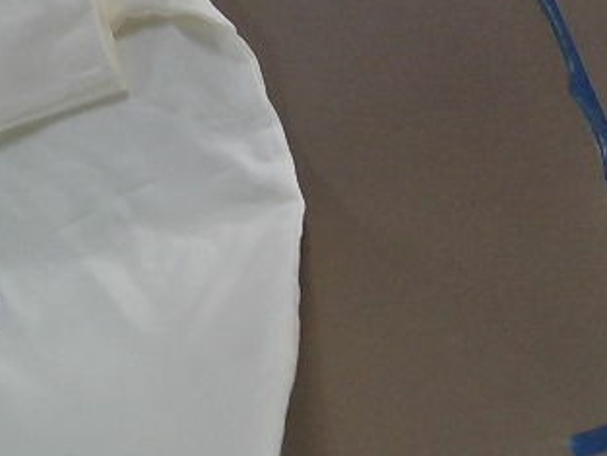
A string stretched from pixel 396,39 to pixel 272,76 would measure 5.8 centimetres.
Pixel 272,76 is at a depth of 40.9 centimetres.
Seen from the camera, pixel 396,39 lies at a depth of 40.7 centimetres.
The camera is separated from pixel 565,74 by 40.0 centimetres.
